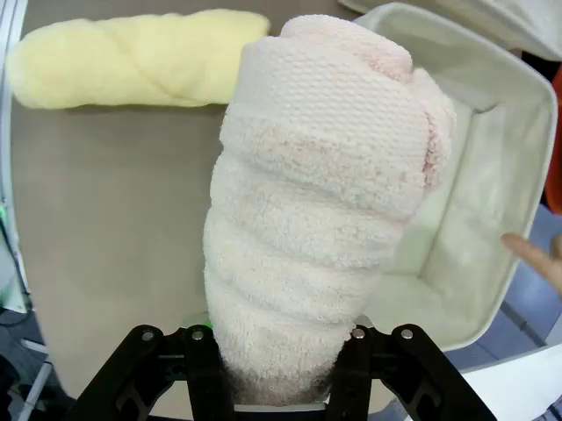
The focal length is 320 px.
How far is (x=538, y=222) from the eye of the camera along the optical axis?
4.657ft

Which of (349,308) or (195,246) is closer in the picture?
(349,308)

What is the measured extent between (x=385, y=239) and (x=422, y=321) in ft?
0.90

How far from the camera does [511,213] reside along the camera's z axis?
27.0 centimetres

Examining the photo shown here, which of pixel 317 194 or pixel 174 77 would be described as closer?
pixel 317 194

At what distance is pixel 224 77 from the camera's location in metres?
0.22

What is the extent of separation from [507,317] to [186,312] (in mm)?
2050

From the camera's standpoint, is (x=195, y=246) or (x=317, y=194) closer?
(x=317, y=194)

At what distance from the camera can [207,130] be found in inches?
11.41

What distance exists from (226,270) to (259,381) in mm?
40

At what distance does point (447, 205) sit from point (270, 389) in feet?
1.11

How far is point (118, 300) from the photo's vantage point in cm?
34.0

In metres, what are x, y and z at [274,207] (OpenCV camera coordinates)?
(-0.002, -0.002, 0.083)

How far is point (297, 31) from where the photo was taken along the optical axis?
8.0 centimetres

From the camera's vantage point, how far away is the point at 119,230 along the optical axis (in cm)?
31.1

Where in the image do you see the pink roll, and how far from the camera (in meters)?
(316, 220), 0.081 meters

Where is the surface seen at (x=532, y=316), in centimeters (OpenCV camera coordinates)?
(176.5, 70.3, 167.0)

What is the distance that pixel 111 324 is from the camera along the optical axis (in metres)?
0.35
